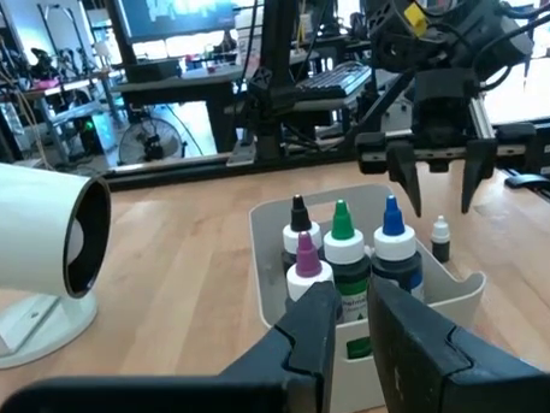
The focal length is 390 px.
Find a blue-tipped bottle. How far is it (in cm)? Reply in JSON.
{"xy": [397, 260], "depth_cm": 26.1}
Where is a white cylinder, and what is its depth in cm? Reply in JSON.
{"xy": [1, 208], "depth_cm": 28.9}
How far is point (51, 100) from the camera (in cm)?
367.9
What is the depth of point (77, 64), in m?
3.961
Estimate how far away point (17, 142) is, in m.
3.530
